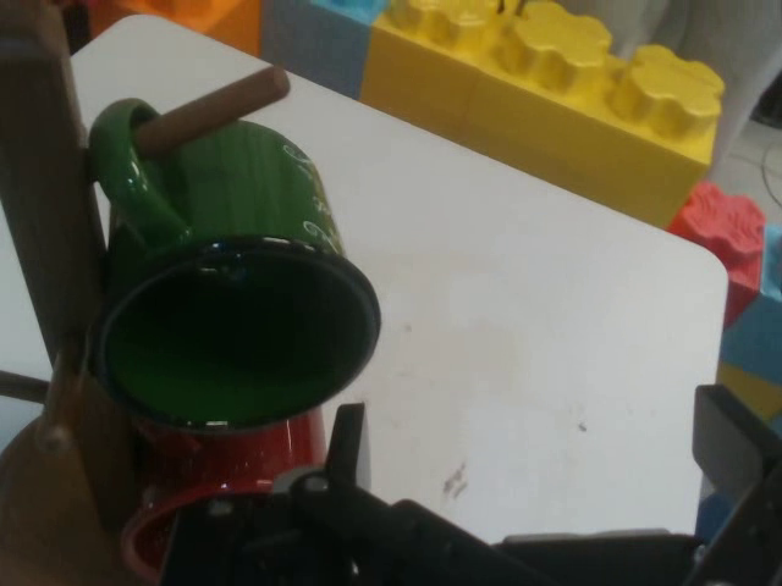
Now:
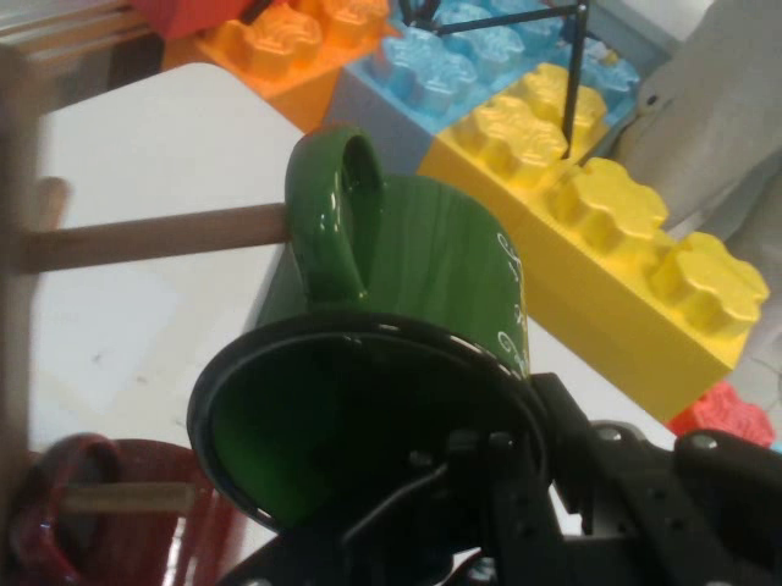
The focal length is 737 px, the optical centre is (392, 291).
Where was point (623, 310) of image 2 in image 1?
[594, 141]
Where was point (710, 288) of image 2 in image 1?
[668, 95]
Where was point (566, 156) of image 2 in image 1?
[502, 9]
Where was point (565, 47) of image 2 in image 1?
out of view
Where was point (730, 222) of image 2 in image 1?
[675, 29]
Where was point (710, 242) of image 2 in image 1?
[658, 51]
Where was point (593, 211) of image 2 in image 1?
[541, 54]
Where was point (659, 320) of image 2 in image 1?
[629, 139]
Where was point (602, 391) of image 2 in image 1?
[590, 212]
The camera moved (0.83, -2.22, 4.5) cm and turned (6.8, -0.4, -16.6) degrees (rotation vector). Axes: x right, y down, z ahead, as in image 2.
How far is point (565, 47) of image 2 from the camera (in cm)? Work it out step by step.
Match in image 1: out of view, so can't triangulate
Depth by eye ≈ 128.4 cm
